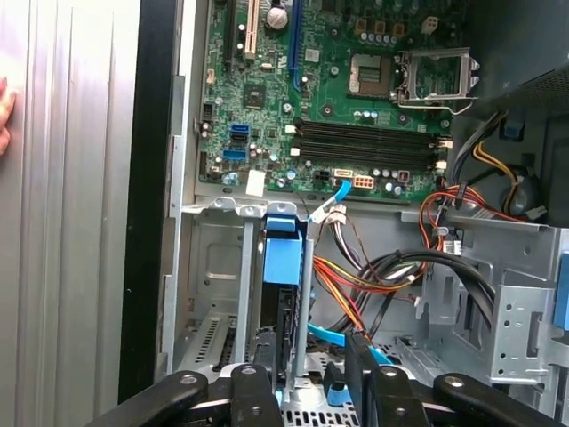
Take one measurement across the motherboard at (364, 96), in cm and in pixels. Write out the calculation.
Real span ≈ 23.8 cm
Edges: (204, 85), (455, 103)
Span in the image = √((455 − 204)² + (103 − 85)²) = 252 px
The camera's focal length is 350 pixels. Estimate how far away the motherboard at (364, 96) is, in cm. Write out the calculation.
Depth = focal length × real span / span in the image = 350 × 23.8 / 252 = 33.1 cm
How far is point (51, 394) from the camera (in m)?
0.36
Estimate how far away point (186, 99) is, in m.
0.19
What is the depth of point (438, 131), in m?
0.35
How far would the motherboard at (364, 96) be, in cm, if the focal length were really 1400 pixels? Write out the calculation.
Depth = focal length × real span / span in the image = 1400 × 23.8 / 252 = 132.2 cm
